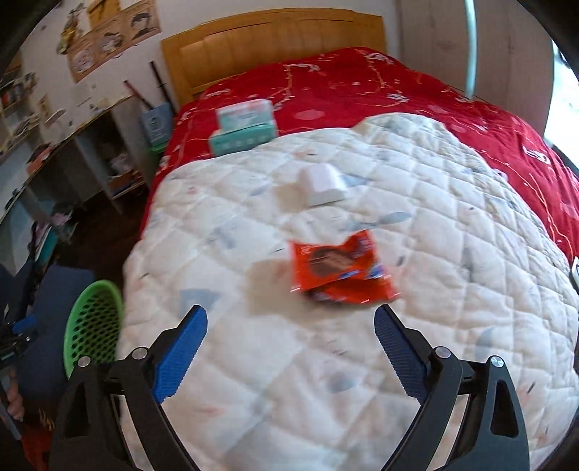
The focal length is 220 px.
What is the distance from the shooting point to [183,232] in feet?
0.912

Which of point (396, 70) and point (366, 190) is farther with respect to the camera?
point (396, 70)

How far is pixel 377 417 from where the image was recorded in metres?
0.129

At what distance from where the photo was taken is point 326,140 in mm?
418

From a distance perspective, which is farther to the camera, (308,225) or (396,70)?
(396,70)

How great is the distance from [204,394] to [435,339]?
0.212 m

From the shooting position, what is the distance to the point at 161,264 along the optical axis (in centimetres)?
24.3

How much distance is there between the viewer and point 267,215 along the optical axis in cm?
29.3

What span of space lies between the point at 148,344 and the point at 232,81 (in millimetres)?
1460

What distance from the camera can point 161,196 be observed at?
38.6cm

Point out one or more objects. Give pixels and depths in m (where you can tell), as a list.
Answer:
- small white box (320, 183): 0.290 m
- white quilt (362, 362): 0.167 m
- basket (92, 326)
- red snack wrapper (340, 268): 0.207 m

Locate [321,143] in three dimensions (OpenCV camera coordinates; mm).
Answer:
(65, -206, 411)

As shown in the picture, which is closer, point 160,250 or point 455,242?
point 455,242

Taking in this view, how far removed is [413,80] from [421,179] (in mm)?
1139

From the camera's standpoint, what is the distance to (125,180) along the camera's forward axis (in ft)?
4.008

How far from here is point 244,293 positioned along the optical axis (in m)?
0.221

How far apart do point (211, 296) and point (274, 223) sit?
4.82 inches

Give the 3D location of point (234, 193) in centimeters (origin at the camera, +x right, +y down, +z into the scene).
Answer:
(-8.3, -8.1, 32.8)
